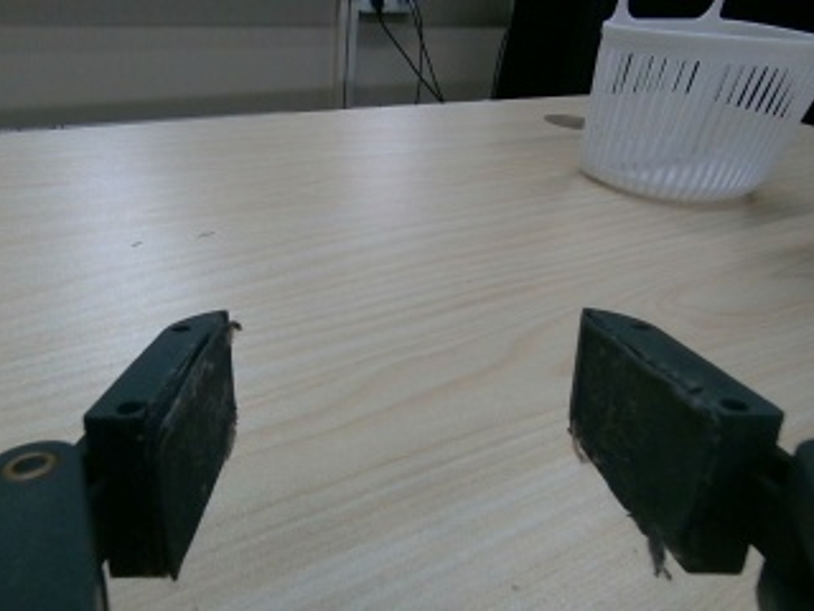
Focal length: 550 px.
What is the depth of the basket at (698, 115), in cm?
33.1
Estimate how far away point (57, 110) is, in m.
1.353
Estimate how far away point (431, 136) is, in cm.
45.0
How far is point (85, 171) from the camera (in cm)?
33.1
